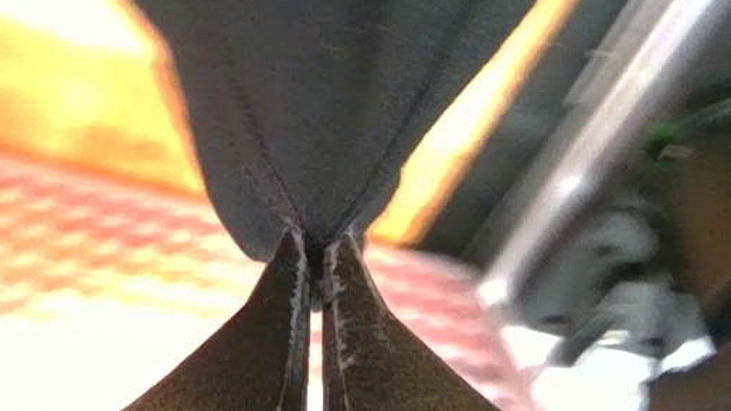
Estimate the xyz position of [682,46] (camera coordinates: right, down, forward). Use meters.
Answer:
(0.091, -0.046, 0.266)

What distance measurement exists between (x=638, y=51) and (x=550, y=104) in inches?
1.20

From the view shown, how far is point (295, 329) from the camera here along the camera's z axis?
102mm

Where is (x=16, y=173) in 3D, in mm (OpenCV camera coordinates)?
(-106, -10, 273)

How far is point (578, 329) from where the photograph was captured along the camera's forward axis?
344 millimetres

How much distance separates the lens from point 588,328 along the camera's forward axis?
0.344 m

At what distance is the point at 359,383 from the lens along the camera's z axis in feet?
0.287

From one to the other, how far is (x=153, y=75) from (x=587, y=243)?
15.6 cm

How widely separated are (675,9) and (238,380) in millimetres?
212

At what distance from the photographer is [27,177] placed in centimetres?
27.4

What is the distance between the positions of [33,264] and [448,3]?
12.9 centimetres

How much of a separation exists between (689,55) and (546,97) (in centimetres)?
4.3

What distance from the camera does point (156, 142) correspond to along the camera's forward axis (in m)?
0.292

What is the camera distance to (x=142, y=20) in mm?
252

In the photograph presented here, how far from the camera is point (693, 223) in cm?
26.7

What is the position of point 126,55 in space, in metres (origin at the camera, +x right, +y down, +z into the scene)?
(-0.071, -0.044, 0.267)

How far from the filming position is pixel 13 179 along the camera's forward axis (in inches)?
10.61
